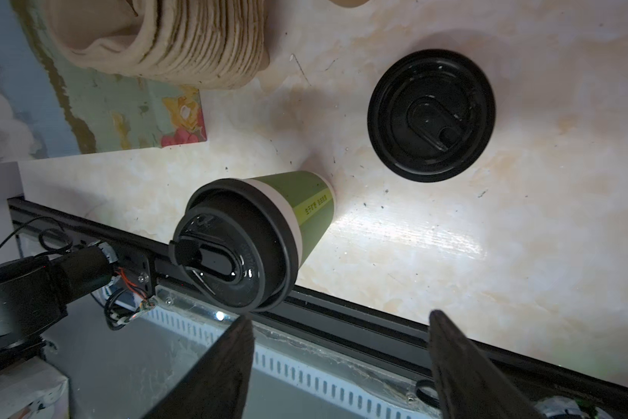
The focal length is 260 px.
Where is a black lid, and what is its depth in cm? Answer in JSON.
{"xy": [431, 106], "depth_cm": 20.7}
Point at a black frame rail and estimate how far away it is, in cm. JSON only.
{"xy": [369, 335], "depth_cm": 28.3}
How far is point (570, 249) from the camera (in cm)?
20.7
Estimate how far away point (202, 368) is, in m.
0.069
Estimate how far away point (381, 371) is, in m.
0.282
